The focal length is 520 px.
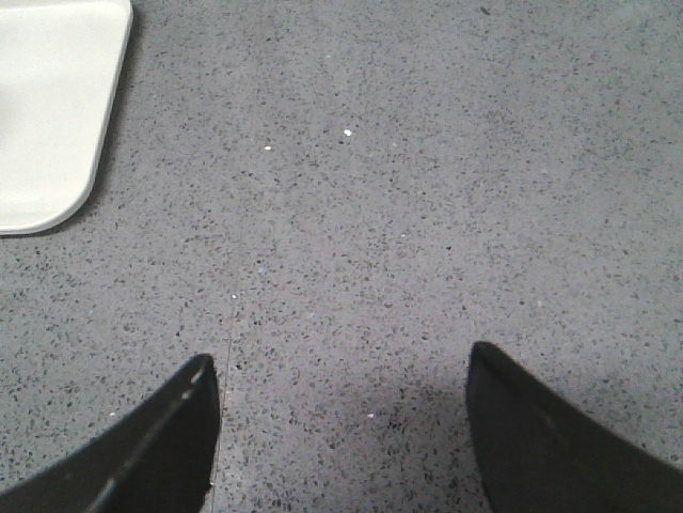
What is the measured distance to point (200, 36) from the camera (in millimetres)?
393

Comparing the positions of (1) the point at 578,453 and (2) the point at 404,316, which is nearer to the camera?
(1) the point at 578,453

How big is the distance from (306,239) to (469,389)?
0.651 ft

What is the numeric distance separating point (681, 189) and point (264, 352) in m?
0.256

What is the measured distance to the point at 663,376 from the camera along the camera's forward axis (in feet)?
0.841

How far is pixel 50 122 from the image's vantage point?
0.355 metres

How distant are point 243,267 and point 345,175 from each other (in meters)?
0.085

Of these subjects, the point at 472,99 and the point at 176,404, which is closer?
the point at 176,404

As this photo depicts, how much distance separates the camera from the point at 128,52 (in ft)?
1.273

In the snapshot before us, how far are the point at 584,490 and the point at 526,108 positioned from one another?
1.042ft

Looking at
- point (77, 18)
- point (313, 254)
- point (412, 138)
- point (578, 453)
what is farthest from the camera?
point (77, 18)

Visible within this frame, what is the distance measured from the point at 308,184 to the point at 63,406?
0.580 feet

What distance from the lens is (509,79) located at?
0.357m

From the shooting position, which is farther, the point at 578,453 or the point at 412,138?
the point at 412,138

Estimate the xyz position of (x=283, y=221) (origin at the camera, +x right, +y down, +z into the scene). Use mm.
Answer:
(-32, -13, 310)

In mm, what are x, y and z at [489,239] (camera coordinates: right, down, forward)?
(85, -2, 298)

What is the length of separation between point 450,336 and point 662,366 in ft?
0.334

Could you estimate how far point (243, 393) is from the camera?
26.2 cm

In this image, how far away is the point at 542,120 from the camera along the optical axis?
1.111 feet

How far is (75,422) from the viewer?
0.849 feet

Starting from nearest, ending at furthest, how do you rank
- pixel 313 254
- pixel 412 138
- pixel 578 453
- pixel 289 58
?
pixel 578 453 → pixel 313 254 → pixel 412 138 → pixel 289 58

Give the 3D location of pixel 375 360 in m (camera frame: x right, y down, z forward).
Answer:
(0.019, 0.059, 0.267)

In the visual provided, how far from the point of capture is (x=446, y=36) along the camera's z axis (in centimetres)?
38.1
